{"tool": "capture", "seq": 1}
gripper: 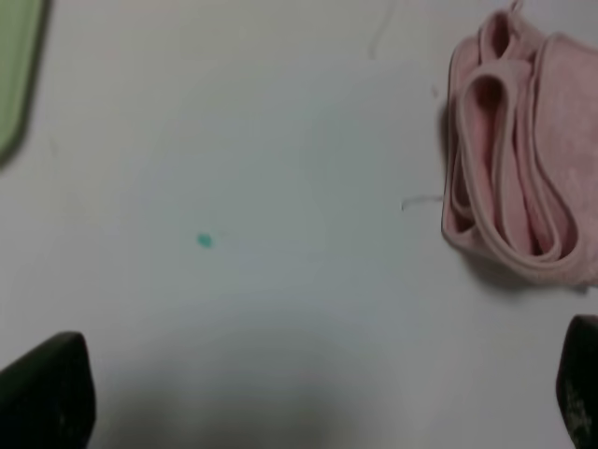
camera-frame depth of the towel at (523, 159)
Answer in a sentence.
From the viewpoint of this photo, the towel at (523, 159) is 361 millimeters away.
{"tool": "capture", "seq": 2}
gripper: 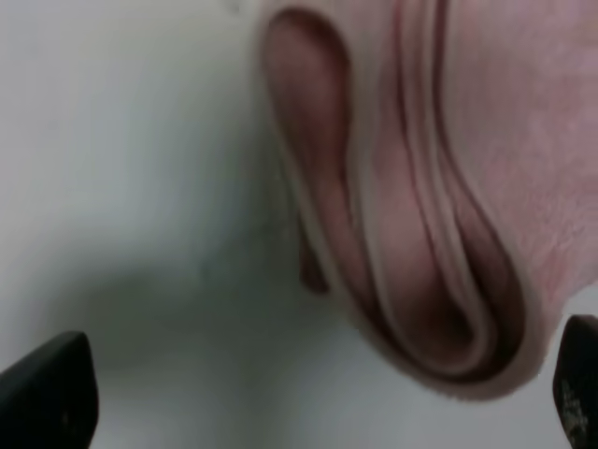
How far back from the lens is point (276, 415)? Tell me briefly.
Point (276, 415) sits 228 millimeters from the camera.
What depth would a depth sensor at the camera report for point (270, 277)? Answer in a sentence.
Judging by eye, point (270, 277) is 211 millimeters from the camera.
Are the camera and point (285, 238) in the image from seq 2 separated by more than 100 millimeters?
Yes
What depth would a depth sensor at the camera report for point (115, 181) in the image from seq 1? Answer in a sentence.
In camera coordinates, point (115, 181) in the image from seq 1 has a depth of 291 millimeters.
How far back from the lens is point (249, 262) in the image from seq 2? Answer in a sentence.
The range from the camera to point (249, 262) in the image from seq 2 is 205 millimeters.
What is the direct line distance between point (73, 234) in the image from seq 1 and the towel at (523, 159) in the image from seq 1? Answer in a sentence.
The straight-line distance between point (73, 234) in the image from seq 1 and the towel at (523, 159) in the image from seq 1 is 269 millimeters.
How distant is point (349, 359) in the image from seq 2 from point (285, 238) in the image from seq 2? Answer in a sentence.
The direct distance between point (285, 238) in the image from seq 2 and point (349, 359) in the image from seq 2 works out to 66 millimeters.
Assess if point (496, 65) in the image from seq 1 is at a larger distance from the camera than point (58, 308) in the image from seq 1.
Yes
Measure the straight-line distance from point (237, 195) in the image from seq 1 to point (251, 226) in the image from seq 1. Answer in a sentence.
A straight line from point (237, 195) in the image from seq 1 to point (251, 226) in the image from seq 1 would be 20 millimeters long.
